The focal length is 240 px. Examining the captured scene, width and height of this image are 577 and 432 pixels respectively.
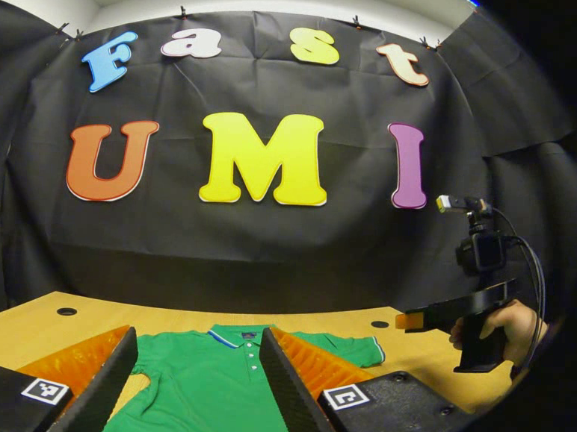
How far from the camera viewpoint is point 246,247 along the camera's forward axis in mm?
609

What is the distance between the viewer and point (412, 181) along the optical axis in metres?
0.73

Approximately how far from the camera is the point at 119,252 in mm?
504

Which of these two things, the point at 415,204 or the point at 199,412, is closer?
the point at 199,412

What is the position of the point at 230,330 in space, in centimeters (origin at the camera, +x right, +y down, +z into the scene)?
(-11.5, 28.9, 46.5)

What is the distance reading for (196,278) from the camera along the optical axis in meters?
0.56

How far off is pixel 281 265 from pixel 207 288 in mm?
210

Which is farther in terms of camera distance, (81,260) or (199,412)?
(81,260)

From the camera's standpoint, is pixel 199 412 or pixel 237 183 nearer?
pixel 199 412

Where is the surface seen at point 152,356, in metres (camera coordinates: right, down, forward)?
(-0.220, 0.285, 0.303)

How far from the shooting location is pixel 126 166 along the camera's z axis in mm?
538

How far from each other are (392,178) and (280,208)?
388 millimetres

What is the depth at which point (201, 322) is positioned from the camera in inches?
19.51

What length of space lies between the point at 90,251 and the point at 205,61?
0.79 metres

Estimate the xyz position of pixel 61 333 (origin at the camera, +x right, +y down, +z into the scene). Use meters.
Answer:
(-0.435, 0.274, 0.259)

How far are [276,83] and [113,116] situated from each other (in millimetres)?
537

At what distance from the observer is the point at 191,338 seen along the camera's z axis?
15.88 inches

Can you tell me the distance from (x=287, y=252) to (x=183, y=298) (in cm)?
31.4

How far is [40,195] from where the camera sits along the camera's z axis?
0.42 metres

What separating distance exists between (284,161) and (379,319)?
0.57 meters

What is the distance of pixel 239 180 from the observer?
2.050ft
